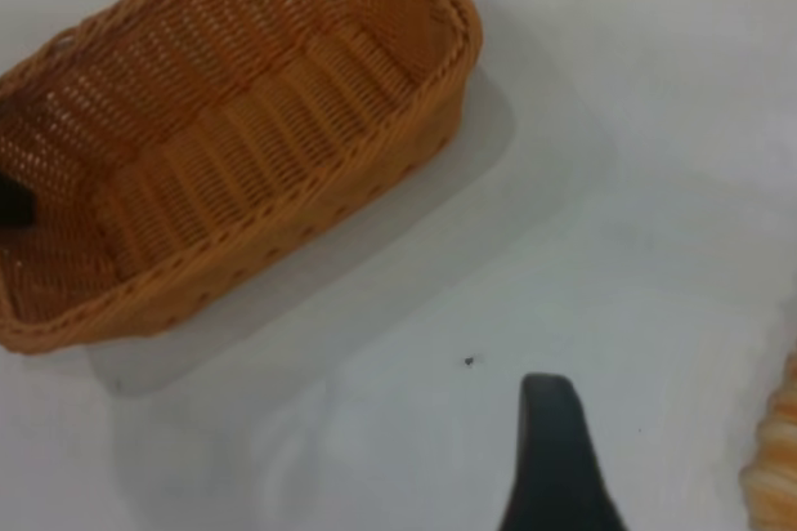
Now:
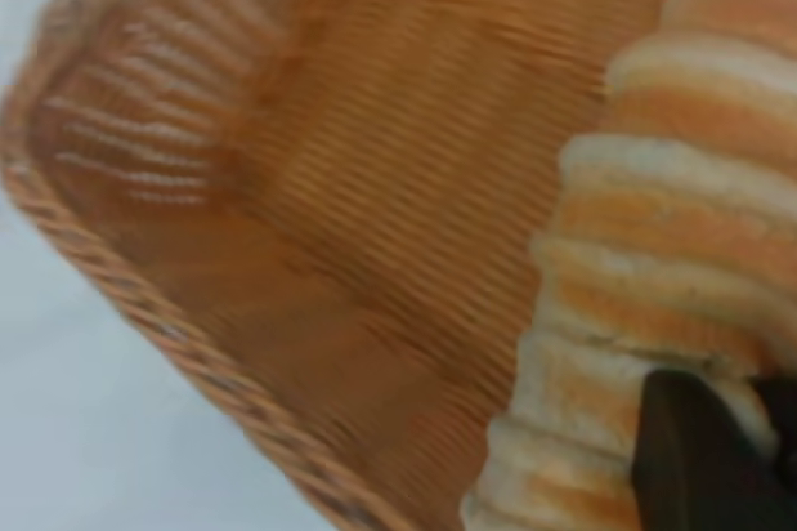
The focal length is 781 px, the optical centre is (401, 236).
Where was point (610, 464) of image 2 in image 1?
moved
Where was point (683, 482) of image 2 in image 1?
on the gripper
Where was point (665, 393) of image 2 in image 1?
on the gripper
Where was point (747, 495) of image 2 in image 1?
on the gripper
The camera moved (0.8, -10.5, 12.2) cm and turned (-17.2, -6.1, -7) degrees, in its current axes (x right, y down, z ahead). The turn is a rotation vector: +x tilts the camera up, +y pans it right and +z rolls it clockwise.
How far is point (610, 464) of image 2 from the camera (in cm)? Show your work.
Same point in image 1: it moved, so can't triangulate
Depth ~ 11.3 cm
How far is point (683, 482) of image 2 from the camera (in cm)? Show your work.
Same point in image 1: it moves with the camera, so can't triangulate
Depth ~ 9.2 cm
